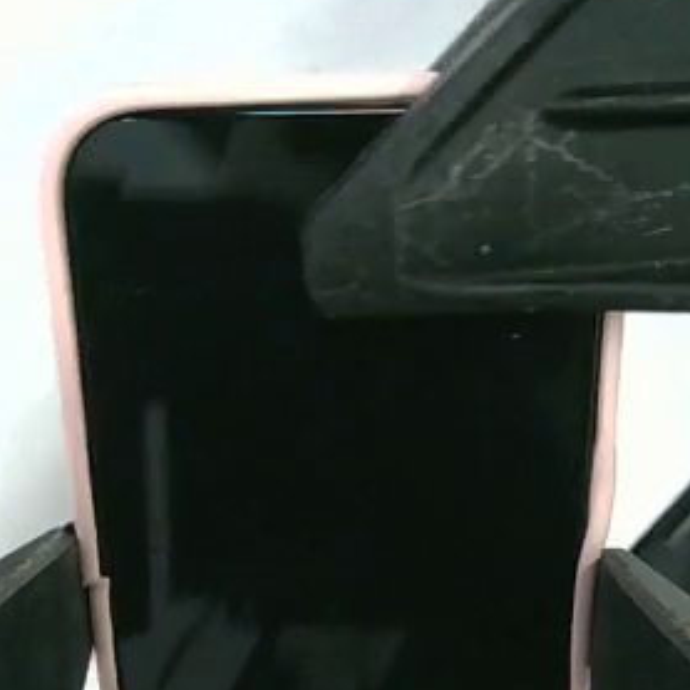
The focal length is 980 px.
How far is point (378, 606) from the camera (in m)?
0.139
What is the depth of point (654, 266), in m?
0.113
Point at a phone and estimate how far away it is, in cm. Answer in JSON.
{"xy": [343, 519], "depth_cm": 13.4}
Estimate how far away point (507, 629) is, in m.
0.140
